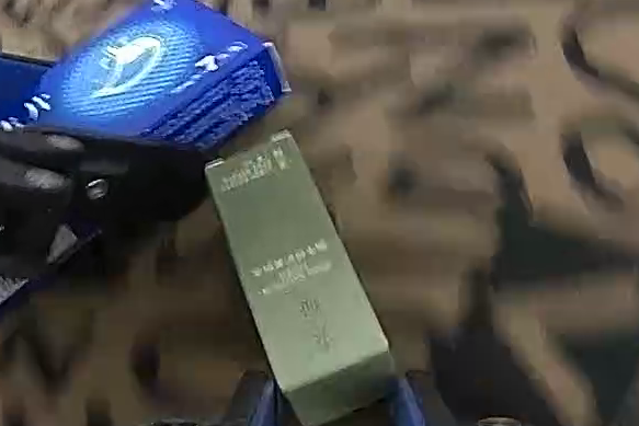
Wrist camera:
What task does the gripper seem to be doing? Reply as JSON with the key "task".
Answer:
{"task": "picking up or moving a small box"}
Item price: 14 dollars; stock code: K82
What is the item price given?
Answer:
14 dollars
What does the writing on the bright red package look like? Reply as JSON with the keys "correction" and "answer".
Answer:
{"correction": "There is no bright red package; the bright package is blue.", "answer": "The writing on it is white and too blurry to read."}
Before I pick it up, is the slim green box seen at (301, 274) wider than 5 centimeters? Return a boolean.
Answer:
false
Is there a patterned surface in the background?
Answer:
Yes, there is.
